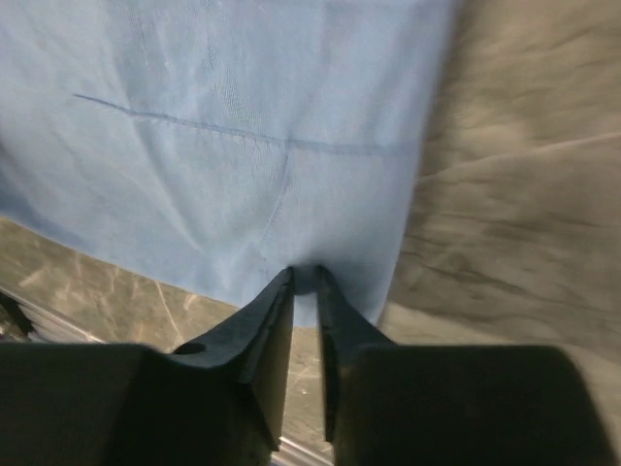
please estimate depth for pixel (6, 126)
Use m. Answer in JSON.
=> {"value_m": 0.191}
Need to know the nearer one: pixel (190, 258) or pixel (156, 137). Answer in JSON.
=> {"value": "pixel (156, 137)"}
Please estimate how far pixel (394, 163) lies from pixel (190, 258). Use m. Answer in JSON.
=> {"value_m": 0.122}
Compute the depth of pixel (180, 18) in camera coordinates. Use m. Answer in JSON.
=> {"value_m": 0.114}
